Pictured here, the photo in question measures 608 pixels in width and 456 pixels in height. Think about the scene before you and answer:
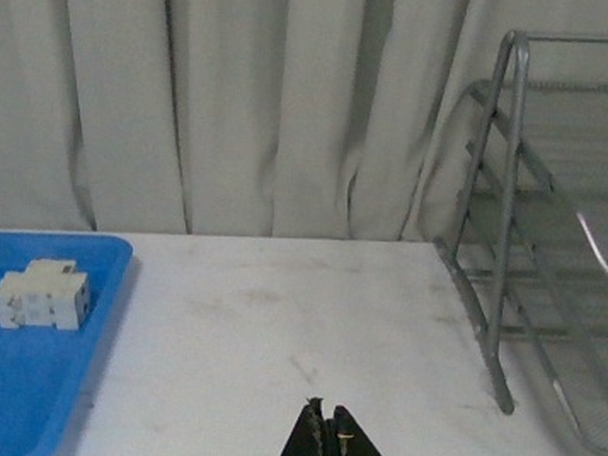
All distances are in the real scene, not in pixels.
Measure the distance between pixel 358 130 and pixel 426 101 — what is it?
0.256ft

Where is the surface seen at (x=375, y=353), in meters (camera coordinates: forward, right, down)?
(0.599, 0.062, 0.110)

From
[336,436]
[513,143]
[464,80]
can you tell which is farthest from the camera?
[464,80]

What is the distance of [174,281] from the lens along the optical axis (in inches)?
27.01

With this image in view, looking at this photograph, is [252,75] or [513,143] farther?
[252,75]

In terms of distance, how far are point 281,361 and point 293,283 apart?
0.420 feet

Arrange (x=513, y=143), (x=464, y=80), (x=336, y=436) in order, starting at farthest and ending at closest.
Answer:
1. (x=464, y=80)
2. (x=513, y=143)
3. (x=336, y=436)

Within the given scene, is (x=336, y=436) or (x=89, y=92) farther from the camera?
(x=89, y=92)

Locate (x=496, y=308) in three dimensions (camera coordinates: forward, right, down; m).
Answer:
(0.578, 0.160, 0.068)

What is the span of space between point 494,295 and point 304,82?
0.26 meters

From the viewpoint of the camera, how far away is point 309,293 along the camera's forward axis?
67.8cm

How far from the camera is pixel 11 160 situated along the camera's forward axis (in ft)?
2.28

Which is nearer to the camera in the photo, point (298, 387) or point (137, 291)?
point (298, 387)

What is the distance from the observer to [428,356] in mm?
598

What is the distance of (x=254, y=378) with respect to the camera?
1.835 feet

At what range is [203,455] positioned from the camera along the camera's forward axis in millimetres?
480

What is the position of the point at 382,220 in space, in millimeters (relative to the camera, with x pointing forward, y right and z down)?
(737, 83, -7)

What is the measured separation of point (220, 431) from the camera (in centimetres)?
50.2

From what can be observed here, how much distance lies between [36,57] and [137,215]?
7.54 inches

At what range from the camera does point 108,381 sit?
542 millimetres

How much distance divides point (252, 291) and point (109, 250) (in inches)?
6.05

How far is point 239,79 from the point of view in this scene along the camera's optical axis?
0.66 m

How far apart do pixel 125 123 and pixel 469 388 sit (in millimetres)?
406
